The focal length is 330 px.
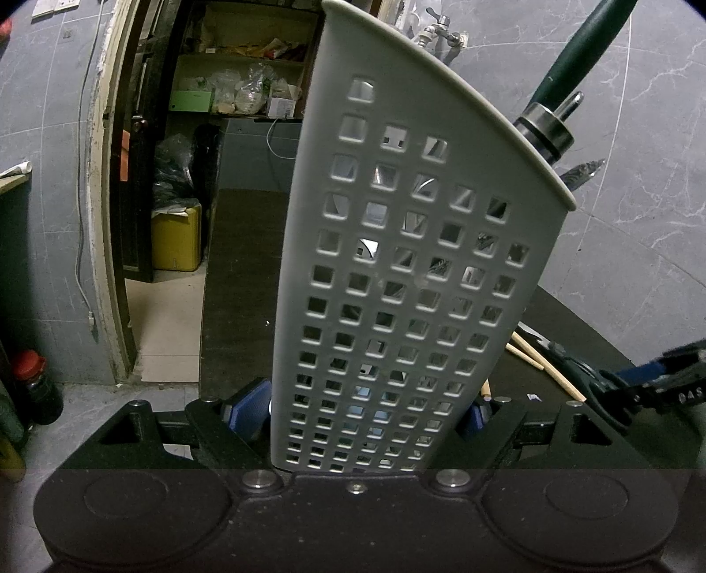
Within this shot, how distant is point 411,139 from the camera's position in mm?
62

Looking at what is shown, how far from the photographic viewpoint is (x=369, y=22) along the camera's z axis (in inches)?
1.88

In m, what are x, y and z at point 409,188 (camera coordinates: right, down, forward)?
(0.012, -0.025, 0.067)

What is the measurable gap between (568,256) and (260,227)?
18.04 inches

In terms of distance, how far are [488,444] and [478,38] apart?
84.5cm

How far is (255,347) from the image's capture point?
0.210 m

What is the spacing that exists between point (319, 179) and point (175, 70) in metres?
2.110

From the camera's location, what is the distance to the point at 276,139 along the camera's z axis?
1.041m

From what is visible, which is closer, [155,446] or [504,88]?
[155,446]

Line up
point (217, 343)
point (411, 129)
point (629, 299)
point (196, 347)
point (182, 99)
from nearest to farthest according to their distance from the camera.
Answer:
point (411, 129)
point (217, 343)
point (629, 299)
point (196, 347)
point (182, 99)

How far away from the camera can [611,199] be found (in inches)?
13.80

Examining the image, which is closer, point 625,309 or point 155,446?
point 155,446

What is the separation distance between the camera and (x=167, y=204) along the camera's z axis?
1435mm

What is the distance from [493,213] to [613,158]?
1.567ft

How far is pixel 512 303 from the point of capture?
80mm

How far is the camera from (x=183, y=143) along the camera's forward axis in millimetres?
1468

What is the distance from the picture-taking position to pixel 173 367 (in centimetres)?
107.3

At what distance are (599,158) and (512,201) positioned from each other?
483mm

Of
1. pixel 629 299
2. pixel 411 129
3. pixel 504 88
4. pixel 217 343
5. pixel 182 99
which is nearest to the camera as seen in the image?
pixel 411 129

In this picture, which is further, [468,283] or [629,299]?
[629,299]

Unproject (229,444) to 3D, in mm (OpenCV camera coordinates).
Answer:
(-30, 34, 70)

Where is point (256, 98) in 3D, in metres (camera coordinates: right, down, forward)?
(-0.585, -1.235, 1.645)

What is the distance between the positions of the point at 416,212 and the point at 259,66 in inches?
83.19
